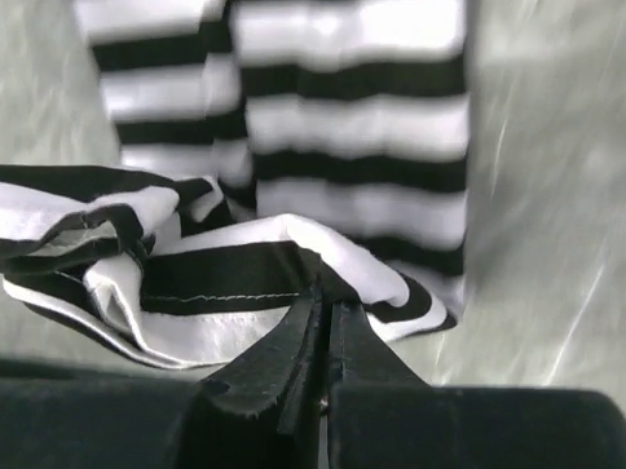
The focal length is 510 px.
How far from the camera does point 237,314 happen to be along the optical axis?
0.17 m

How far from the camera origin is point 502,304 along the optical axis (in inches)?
8.67

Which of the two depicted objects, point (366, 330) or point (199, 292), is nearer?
point (366, 330)

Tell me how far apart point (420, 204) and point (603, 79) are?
0.08 m

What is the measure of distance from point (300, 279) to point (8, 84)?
9.36 inches

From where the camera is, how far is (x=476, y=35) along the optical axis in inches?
6.97

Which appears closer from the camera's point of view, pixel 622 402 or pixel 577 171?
pixel 577 171

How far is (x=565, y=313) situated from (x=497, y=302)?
0.094 feet

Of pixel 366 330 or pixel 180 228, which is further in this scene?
pixel 180 228

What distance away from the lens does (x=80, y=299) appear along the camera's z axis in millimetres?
167

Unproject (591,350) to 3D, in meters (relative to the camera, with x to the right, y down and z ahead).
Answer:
(0.120, 0.050, 0.211)

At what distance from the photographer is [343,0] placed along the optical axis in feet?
0.59

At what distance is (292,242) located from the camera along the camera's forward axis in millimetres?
172

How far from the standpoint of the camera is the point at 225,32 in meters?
0.22

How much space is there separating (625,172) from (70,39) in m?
0.26

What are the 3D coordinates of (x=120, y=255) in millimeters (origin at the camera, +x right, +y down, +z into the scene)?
(-60, 7, 163)

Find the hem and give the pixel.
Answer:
(314,273)

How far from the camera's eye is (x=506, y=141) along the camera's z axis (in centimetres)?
18.8
